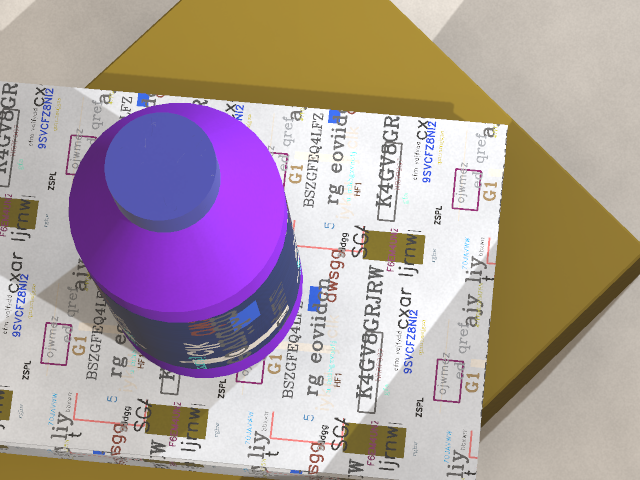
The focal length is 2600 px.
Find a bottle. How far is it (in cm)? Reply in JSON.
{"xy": [188, 238], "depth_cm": 70.8}
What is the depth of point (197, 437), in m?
0.814
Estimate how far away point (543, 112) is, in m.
0.889
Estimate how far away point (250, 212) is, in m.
0.719
